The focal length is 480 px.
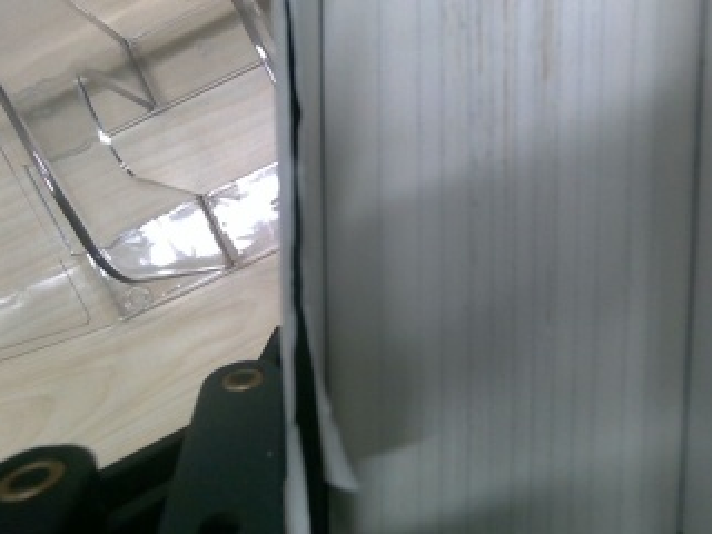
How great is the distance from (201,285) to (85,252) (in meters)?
0.068

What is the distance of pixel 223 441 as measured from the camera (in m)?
0.063

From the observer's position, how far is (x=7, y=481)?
2.31 inches

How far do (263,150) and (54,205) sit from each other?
4.82 inches

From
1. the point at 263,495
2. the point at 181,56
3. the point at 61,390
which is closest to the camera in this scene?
the point at 263,495

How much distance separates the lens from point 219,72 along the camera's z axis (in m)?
0.278

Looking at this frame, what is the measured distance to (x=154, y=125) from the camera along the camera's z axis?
28.2 centimetres

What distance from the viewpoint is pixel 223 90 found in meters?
0.279

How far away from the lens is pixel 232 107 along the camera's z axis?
27.9cm

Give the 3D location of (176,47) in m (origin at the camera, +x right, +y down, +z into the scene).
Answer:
(-0.099, -0.122, 0.278)

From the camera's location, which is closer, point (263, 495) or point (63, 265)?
point (263, 495)

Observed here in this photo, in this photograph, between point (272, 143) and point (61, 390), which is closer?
point (272, 143)

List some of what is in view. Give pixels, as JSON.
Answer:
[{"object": "page block", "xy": [517, 256]}]

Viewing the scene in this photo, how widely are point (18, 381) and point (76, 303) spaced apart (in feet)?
0.196

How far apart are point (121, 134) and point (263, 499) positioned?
0.279m

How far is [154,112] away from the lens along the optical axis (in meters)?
0.282

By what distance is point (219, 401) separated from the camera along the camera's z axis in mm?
71

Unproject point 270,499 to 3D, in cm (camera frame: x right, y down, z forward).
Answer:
(-0.9, 2.5, 5.3)
